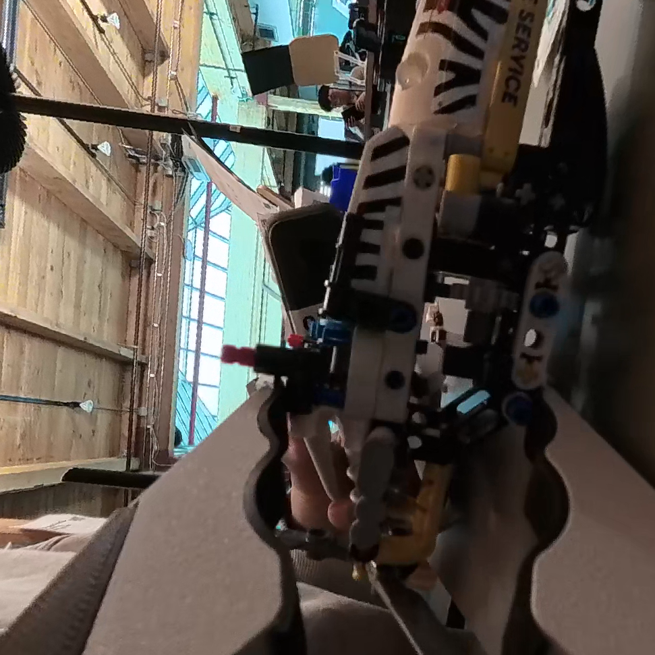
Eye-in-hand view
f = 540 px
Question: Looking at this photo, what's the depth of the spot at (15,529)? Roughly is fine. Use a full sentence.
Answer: The distance from the camera to the spot at (15,529) comes out to 2.01 metres.

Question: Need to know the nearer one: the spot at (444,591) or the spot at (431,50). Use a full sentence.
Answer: Between the spot at (444,591) and the spot at (431,50), the one more in the foreground is the spot at (431,50).

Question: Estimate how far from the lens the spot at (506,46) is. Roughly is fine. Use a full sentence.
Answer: The camera sees the spot at (506,46) at a depth of 0.12 metres.

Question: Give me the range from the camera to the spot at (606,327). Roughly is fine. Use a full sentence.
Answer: The z-distance from the camera to the spot at (606,327) is 0.13 metres.

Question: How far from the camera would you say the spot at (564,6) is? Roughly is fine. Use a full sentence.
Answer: Measured from the camera, the spot at (564,6) is 0.13 metres away.

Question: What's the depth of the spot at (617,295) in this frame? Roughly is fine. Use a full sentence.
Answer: The scene depth at the spot at (617,295) is 0.13 metres.

